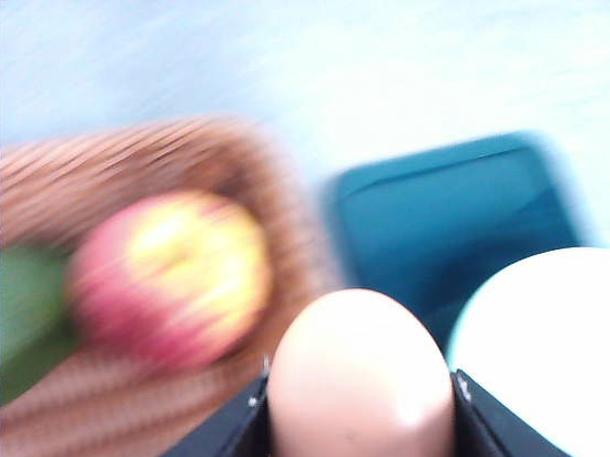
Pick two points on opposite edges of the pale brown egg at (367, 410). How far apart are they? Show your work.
Actual span ≈ 4.0 cm
Edges: (270, 410), (453, 410)
Apparent span = 453 - 270 = 183 px
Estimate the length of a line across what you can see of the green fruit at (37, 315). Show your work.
Actual span ≈ 5.7 cm
Edges: (37, 249), (37, 381)
Apparent span = 381 - 249 = 132 px
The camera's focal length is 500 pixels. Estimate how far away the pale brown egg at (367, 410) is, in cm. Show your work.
Distance = focal length * actual span / apparent span = 500 * 4.0 / 183 = 10.9 cm
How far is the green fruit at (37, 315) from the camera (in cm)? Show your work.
Distance = focal length * actual span / apparent span = 500 * 5.7 / 132 = 21.6 cm
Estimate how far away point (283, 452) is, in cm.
11.0
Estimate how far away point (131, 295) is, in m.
0.192
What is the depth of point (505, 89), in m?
0.379
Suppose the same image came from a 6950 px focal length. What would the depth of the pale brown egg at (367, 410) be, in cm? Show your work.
Distance = focal length * actual span / apparent span = 6950 * 4.0 / 183 = 151.9 cm
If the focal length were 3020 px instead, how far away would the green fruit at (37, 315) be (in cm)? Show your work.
Distance = focal length * actual span / apparent span = 3020 * 5.7 / 132 = 130.4 cm
